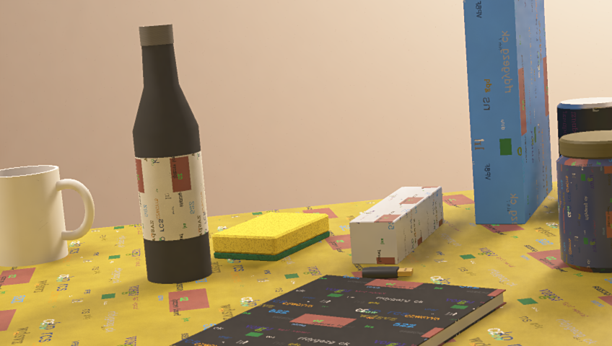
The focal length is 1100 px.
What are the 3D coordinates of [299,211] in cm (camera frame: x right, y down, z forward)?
(-0.8, 4.5, 129.4)

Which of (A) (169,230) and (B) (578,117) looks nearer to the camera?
(A) (169,230)

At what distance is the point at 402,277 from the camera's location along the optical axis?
0.946m

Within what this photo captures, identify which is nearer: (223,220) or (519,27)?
(519,27)

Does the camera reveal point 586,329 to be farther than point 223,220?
No

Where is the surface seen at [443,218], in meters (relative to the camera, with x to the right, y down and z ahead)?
(0.145, 0.048, 1.159)

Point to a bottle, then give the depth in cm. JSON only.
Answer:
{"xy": [169, 169], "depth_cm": 97.4}

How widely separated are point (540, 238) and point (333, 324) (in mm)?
341

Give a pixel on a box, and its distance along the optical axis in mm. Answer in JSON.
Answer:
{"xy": [396, 225], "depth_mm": 993}

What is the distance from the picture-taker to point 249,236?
3.465 ft

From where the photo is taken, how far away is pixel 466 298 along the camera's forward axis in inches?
32.55

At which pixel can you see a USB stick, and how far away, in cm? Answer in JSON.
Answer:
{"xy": [385, 272], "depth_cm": 94.5}

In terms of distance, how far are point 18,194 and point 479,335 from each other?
537 millimetres

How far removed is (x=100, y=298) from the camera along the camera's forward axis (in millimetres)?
959

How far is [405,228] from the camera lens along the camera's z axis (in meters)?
1.022

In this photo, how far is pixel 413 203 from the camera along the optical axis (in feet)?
3.506

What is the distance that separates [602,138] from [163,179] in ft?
1.243

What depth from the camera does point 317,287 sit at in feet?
2.924

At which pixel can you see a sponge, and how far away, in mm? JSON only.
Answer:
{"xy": [270, 236], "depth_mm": 1044}

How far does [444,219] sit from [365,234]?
20.4cm

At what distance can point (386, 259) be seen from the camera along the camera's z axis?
998 mm
